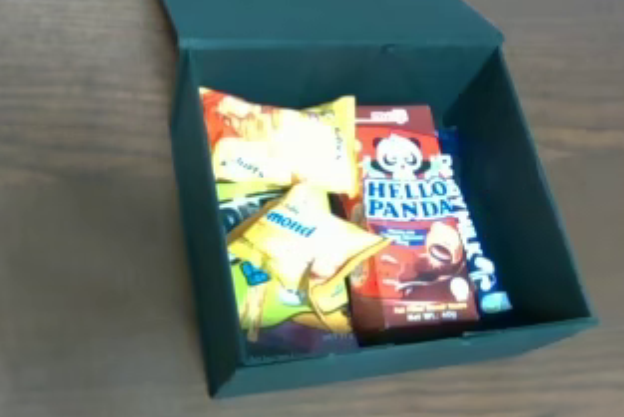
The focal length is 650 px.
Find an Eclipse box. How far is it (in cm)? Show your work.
Pixel: (312, 14)
Opposite edges: (176, 168), (523, 116)
Apparent size = √((523 - 176)² + (168 - 116)²) = 351 px
Real size ≈ 21.0 cm
Depth = focal length · real size / apparent size = 650 · 21.0 / 351 = 38.9 cm
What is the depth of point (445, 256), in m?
0.373
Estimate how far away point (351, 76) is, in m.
0.397
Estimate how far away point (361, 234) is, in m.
0.346
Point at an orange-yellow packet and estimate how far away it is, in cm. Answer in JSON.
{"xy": [282, 146], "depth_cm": 36.1}
